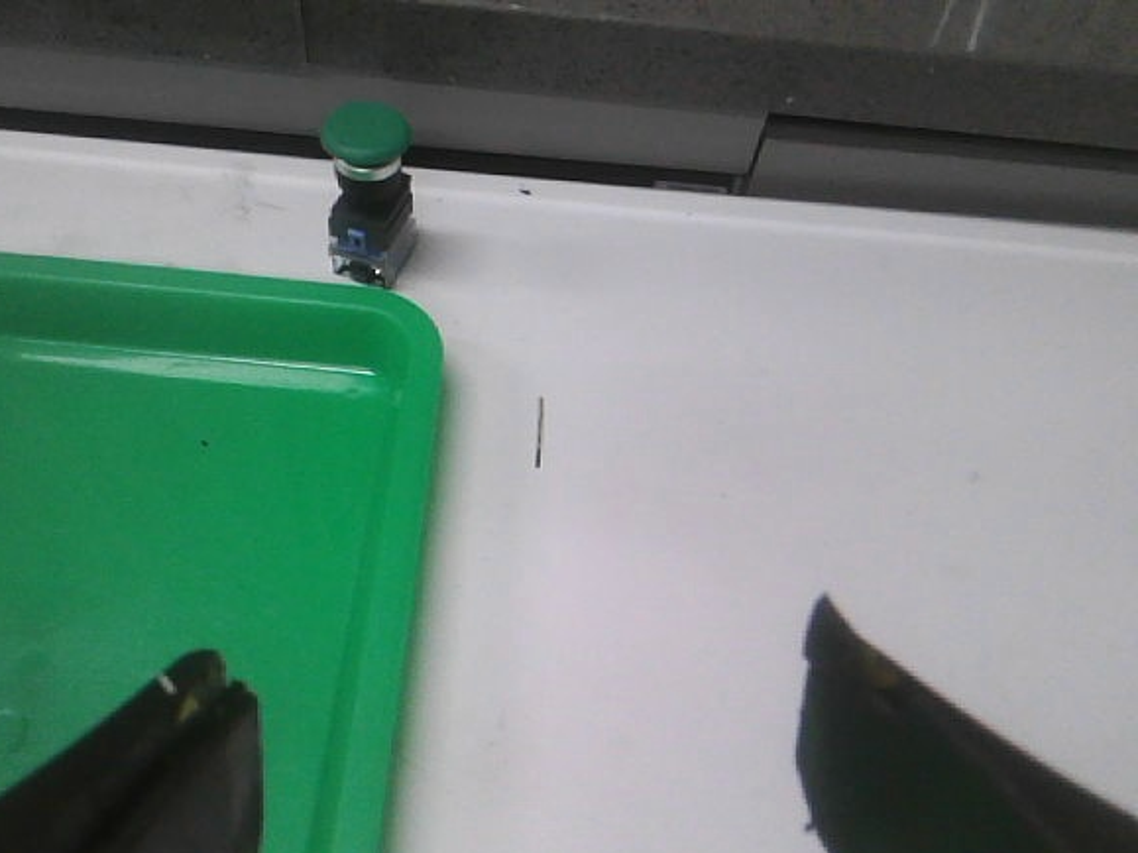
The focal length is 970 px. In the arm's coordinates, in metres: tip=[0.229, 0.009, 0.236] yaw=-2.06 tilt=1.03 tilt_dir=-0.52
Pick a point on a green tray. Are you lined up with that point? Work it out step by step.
Green tray: at (144, 466)
Spot straight below the gripper: below the image
Gap right in the image: about -0.140 m
Gap up in the image: about 0.188 m
Image right, in the arm's axes = (cos(yaw), sin(yaw)) = (cos(-2.06), sin(-2.06)) = (-0.470, -0.883)
Image up, in the arm's axes = (-sin(yaw), cos(yaw)) = (0.883, -0.470)
Move = gap right * image right + gap up * image up = -0.140 * (-0.470, -0.883) + 0.188 * (0.883, -0.470) = (0.232, 0.035) m
Target = tip + move = (0.229, 0.009) + (0.232, 0.035) = (0.461, 0.044) m
Length of the move = sqrt(0.232^2 + 0.035^2) = 0.235 m
Lined up (within 0.02 m)? 0.235 >= 0.02, so no
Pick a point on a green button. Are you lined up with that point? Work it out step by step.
Green button: at (366, 132)
Spot straight below the gripper: below the image
Gap right in the image: about -0.053 m
Gap up in the image: about 0.307 m
Image right, in the arm's axes = (cos(yaw), sin(yaw)) = (cos(-2.06), sin(-2.06)) = (-0.470, -0.883)
Image up, in the arm's axes = (-sin(yaw), cos(yaw)) = (0.883, -0.470)
Move = gap right * image right + gap up * image up = -0.053 * (-0.470, -0.883) + 0.307 * (0.883, -0.470) = (0.296, -0.097) m
Target = tip + move = (0.229, 0.009) + (0.296, -0.097) = (0.525, -0.088) m
Length of the move = sqrt(0.296^2 + (-0.097)^2) = 0.311 m
Lined up (within 0.02 m)? 0.311 >= 0.02, so no
